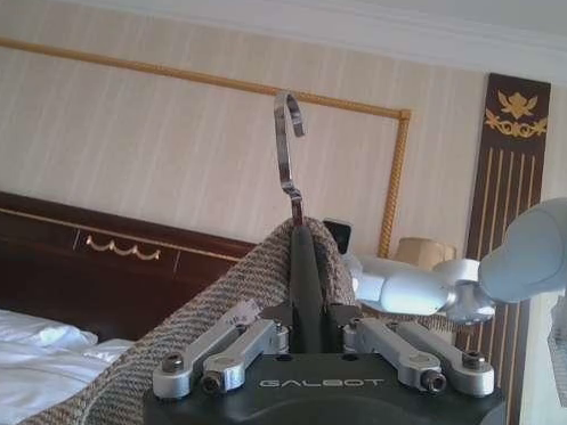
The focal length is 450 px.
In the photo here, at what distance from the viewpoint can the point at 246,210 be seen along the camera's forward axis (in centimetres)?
213.4

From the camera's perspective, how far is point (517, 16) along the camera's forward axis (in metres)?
2.221

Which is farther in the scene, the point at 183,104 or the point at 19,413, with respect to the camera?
the point at 183,104

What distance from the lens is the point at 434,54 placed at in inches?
90.55

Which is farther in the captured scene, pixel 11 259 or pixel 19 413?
pixel 11 259

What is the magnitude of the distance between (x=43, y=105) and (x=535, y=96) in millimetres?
2483

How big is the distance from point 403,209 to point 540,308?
2.495 ft

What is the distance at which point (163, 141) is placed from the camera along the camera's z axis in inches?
87.28

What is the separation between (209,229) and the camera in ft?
6.939

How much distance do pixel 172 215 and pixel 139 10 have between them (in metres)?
1.148

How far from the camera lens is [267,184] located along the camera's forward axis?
2.163m

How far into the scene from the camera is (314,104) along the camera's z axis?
7.392 feet

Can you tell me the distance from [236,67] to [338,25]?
577mm

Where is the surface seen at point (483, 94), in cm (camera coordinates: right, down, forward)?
(100.5, -59.7, 225.2)

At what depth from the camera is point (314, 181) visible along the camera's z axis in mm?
2163

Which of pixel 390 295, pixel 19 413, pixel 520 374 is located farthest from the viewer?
pixel 520 374

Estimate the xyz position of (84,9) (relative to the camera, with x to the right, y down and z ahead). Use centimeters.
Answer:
(-106.3, -108.9, 239.3)

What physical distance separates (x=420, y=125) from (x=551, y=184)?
682 millimetres

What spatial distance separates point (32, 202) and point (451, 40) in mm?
2223

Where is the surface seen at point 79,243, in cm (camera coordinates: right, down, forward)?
(-94.0, 14.2, 206.5)

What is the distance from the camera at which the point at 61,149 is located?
2.216 metres

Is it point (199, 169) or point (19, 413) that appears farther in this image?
point (199, 169)

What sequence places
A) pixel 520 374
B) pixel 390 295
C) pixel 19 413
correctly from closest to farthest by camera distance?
1. pixel 390 295
2. pixel 19 413
3. pixel 520 374
